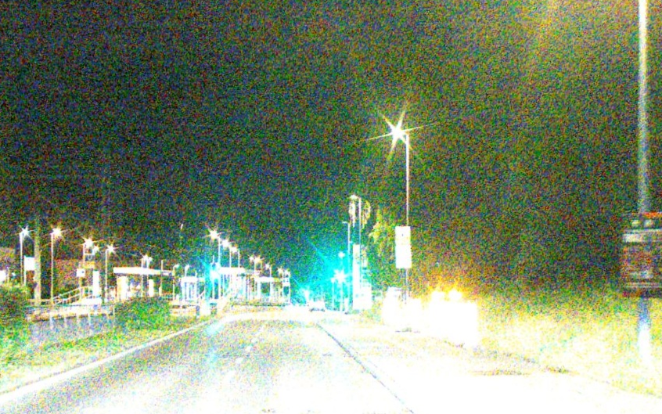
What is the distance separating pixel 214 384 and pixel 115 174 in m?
23.6

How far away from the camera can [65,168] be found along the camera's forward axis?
42.9 metres

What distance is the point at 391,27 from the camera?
234ft

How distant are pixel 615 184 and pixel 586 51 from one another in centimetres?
556

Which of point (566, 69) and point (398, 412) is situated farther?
point (566, 69)

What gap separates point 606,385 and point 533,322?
10353 mm

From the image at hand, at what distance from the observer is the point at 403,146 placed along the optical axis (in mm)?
67913

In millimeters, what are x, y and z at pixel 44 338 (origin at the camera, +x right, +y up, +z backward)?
(-6724, -2942, -29450)

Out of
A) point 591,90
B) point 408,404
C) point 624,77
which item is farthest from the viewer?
point 624,77

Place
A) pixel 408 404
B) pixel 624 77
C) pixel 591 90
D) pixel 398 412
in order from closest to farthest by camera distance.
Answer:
pixel 398 412 < pixel 408 404 < pixel 591 90 < pixel 624 77

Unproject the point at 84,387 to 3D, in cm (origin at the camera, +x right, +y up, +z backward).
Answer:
(-384, -268, -1945)

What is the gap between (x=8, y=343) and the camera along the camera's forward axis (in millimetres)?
20362

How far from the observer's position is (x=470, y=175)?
7160 centimetres

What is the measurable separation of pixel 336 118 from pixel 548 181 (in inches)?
953

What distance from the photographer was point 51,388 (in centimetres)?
1957

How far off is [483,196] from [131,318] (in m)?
33.1

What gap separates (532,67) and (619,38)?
5.34m

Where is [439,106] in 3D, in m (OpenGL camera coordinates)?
(6.12, 5.39, -71.77)

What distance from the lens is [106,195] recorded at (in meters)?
43.2

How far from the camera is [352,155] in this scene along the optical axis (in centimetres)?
6885

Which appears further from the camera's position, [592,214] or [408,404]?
[592,214]

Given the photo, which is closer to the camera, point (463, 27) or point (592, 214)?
point (592, 214)

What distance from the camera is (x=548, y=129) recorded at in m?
47.4
